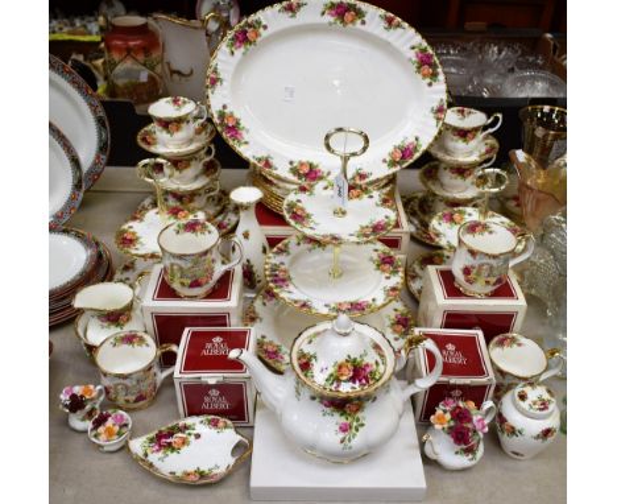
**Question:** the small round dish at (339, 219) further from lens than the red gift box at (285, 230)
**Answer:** Nope

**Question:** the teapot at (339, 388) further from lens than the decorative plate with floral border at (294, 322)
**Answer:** Nope

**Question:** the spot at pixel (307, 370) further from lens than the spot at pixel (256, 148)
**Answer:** Nope

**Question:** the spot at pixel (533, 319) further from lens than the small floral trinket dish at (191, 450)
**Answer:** Yep

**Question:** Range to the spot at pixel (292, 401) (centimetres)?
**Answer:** 116 cm

